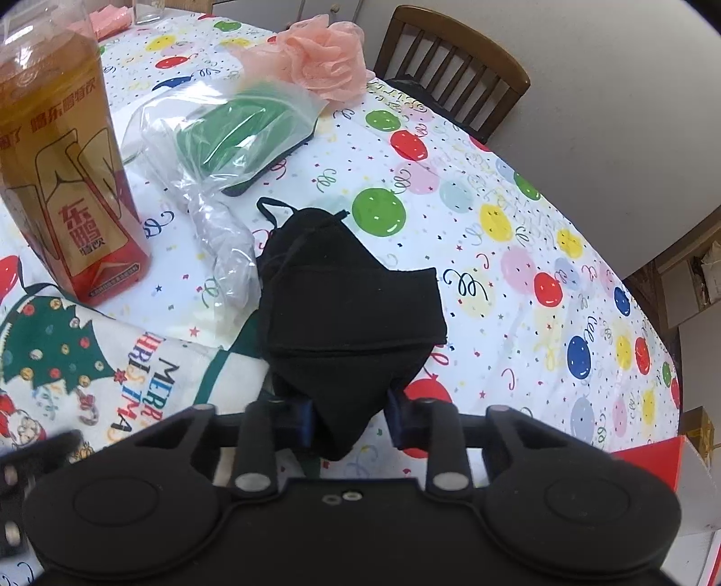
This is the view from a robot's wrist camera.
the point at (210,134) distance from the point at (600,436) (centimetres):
40.2
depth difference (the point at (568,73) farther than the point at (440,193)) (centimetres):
31.9
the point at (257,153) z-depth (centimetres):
19.8
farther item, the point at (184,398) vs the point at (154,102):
point at (154,102)
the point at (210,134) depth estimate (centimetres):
19.1
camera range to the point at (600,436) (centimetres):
22.9
